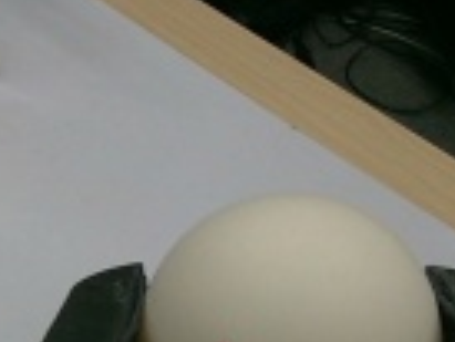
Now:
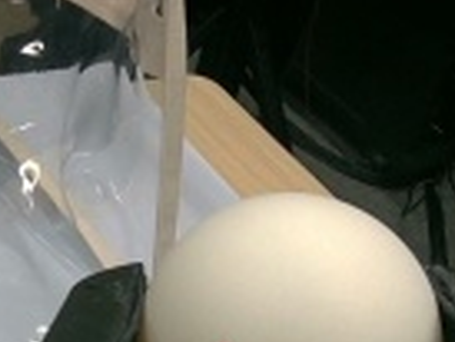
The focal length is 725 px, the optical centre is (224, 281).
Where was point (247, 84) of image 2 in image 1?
out of view
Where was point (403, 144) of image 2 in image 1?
out of view
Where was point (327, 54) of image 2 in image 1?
out of view
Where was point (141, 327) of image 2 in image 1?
on the gripper
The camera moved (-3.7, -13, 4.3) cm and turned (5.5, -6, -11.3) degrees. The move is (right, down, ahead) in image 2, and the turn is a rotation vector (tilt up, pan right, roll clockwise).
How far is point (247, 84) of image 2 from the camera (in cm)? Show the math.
Match in image 1: out of view, so can't triangulate
Depth ≈ 160.7 cm
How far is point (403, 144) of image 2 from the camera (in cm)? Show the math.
Match in image 1: out of view, so can't triangulate
Depth ≈ 163.7 cm
